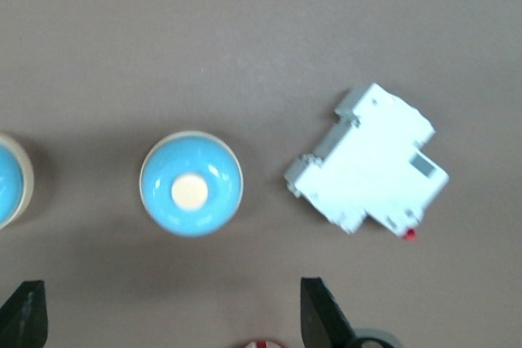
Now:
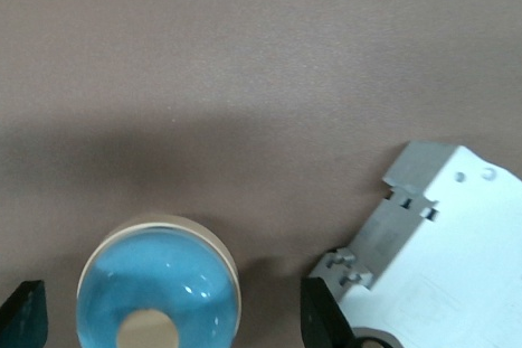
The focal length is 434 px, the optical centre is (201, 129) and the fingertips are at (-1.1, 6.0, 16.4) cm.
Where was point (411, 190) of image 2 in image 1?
[347, 112]
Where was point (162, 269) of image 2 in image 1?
[198, 155]
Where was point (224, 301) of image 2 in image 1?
[233, 175]
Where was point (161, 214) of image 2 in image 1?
[194, 129]
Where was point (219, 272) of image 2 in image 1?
[231, 160]
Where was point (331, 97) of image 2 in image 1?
[303, 58]
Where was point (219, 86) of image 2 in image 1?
[232, 49]
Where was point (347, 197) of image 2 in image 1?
[312, 122]
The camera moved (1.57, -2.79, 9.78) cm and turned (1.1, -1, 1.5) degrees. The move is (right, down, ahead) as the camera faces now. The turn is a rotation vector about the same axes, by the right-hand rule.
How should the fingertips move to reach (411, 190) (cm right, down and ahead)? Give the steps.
Match in image 1: (347, 112)
Lens distortion: small
With the camera's turn undone = (347, 112) rotated by (-1.1, 1, -1.5) degrees = (355, 116)
Parallax in y = 116 − 190 = -74 px
Pixels from centre = 116 − 129 = -13 px
Depth = (focal length × move down − pixels from centre × move ahead) ÷ parallax = (434 × (-2.79) − (-13) × 9.78) ÷ (-74) = (-1210.86 − (-127.14)) ÷ (-74) = -1083.72 ÷ (-74) = 14.6 cm
Right of the camera = (x − centre x) × depth ÷ focal length = (411 − 201) × 14.6 ÷ 434 = 7.1 cm
Down from the camera = (y − centre y) × depth ÷ focal length = (190 − 129) × 14.6 ÷ 434 = 2.1 cm
From the fingertips = (right, down, depth) − fingertips = (7.1, 2.1, 14.6) − (-1.1, 6.0, 16.4) = (8.2, -3.9, -1.8) cm
Would closing now pinch that exact spot? no
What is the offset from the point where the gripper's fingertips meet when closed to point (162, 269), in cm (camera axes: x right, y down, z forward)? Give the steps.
Match in image 1: (198, 155)
Lens distortion: small
With the camera's turn undone = (198, 155) rotated by (-1.1, 1, -1.5) degrees = (206, 163)
Parallax in y = 163 − 269 = -106 px
Pixels from centre = 163 − 129 = 34 px
Depth = (focal length × move down − pixels from centre × move ahead) ÷ parallax = (434 × (-2.79) − 34 × 9.78) ÷ (-106) = (-1210.86 − 332.52) ÷ (-106) = -1543.38 ÷ (-106) = 14.6 cm
Right of the camera = (x − centre x) × depth ÷ focal length = (162 − 201) × 14.6 ÷ 434 = -1.3 cm
Down from the camera = (y − centre y) × depth ÷ focal length = (269 − 129) × 14.6 ÷ 434 = 4.7 cm
From the fingertips = (right, down, depth) − fingertips = (-1.3, 4.7, 14.6) − (-1.1, 6.0, 16.4) = (-0.2, -1.3, -1.8) cm
Would closing now pinch that exact spot? maybe
